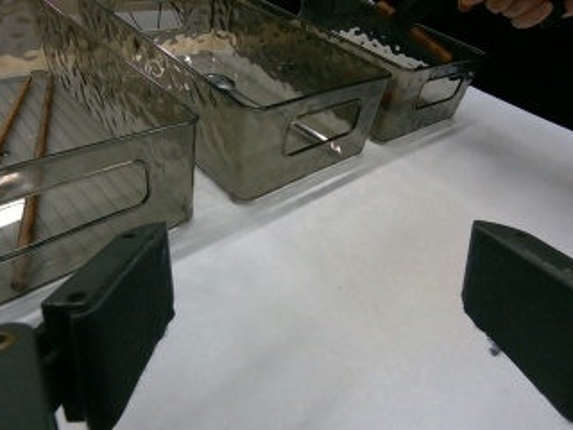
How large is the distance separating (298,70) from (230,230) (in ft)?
0.686

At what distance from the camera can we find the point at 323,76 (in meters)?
0.370

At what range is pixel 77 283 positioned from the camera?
0.069 metres

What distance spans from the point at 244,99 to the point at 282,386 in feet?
0.993

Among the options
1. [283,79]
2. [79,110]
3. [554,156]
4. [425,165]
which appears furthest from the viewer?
[554,156]

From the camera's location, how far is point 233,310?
0.703 ft

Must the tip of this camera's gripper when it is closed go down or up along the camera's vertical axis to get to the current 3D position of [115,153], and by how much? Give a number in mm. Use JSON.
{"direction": "up", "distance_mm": 38}

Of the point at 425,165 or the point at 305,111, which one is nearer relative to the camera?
the point at 305,111

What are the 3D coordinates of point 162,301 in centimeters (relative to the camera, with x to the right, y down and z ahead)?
(-3.0, 2.1, 9.3)

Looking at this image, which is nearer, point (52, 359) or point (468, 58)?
point (52, 359)

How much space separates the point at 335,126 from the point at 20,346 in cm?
33.6

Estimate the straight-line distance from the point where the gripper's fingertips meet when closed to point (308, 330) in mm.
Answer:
114

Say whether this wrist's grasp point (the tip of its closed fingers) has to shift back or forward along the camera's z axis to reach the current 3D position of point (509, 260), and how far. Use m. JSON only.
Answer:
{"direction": "back", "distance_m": 0.032}

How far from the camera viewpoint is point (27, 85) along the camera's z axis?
35.0 centimetres

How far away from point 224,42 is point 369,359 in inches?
15.73

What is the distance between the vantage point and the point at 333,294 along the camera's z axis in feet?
0.768

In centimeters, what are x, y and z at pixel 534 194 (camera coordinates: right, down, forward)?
(23.6, -2.0, 36.6)

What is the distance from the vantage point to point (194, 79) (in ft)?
0.848

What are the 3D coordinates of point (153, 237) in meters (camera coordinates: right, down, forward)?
(-0.031, 0.005, 0.090)

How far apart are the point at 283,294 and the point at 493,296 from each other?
0.497 ft

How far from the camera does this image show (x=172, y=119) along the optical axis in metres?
0.234

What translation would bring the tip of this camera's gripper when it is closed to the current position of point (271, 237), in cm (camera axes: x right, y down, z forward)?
(-2.0, 0.7, 14.8)

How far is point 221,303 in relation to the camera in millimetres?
216

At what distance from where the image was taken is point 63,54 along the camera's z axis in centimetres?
32.9

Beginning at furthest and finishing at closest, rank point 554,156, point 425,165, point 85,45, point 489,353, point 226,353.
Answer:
point 554,156 → point 425,165 → point 85,45 → point 489,353 → point 226,353

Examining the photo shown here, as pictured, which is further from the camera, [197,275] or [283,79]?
[283,79]

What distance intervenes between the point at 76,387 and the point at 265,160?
214 millimetres
